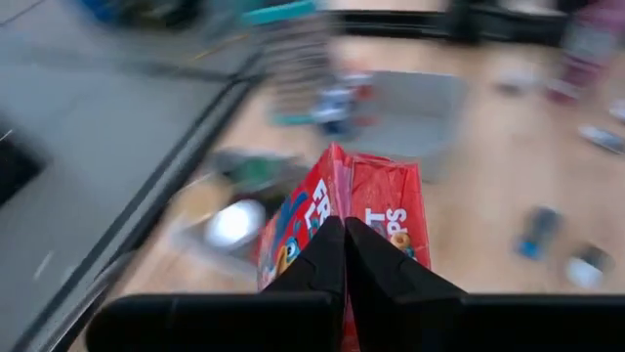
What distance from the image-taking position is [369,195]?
0.120 m

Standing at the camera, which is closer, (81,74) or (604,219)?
(604,219)

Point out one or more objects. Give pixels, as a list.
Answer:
- red cereal box (361, 211)

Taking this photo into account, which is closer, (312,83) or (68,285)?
(312,83)

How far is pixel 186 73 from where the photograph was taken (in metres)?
2.360

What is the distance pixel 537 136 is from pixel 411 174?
0.436 m

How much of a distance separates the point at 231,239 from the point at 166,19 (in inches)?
117.80

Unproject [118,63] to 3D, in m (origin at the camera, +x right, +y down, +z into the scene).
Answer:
(-1.652, -0.973, 2.631)

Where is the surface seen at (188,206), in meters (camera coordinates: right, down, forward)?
(-0.136, 0.030, 0.340)

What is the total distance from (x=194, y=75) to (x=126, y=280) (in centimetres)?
218.6

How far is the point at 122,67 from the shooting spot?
8.422 feet

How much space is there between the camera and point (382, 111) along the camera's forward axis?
0.527 metres

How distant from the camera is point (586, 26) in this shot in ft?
1.308

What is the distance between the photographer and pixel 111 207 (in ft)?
5.537

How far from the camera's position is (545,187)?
405 mm

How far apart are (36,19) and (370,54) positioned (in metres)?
4.495

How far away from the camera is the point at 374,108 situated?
0.526 m

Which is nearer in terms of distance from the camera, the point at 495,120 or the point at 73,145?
the point at 495,120
